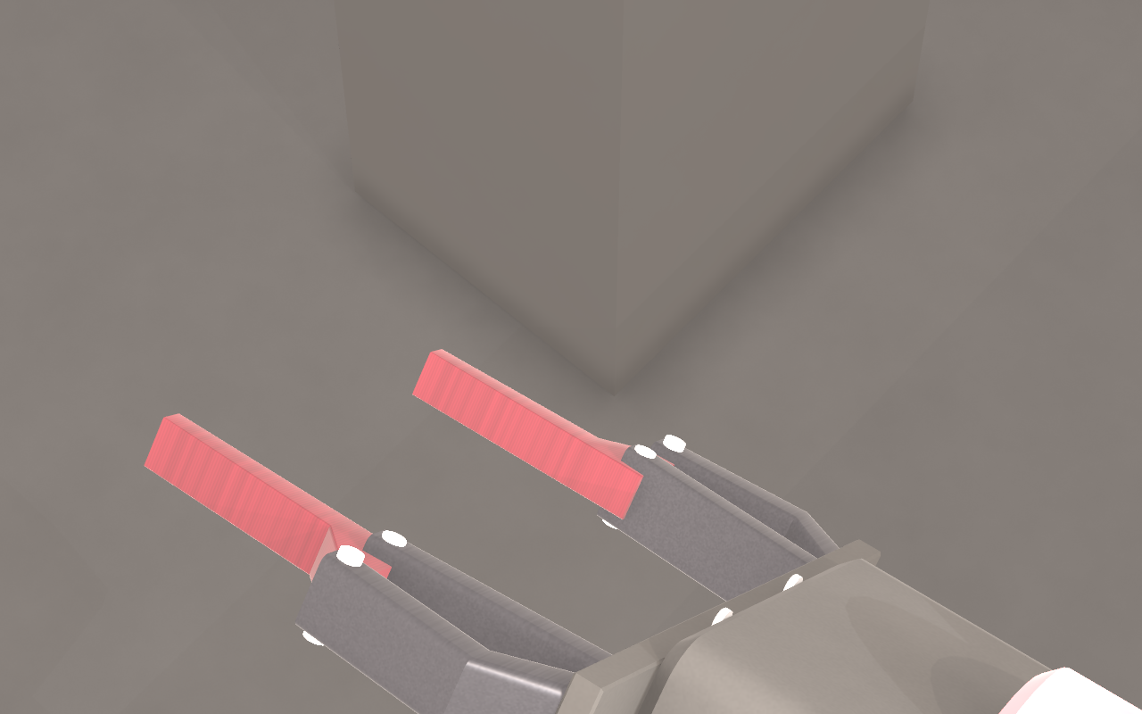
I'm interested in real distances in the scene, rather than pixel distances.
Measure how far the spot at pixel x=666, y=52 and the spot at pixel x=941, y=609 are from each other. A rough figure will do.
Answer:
3ft
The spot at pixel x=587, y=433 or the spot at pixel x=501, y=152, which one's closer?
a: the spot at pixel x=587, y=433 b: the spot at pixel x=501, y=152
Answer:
a
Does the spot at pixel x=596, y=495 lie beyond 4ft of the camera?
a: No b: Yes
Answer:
a
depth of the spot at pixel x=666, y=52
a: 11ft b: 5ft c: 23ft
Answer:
b
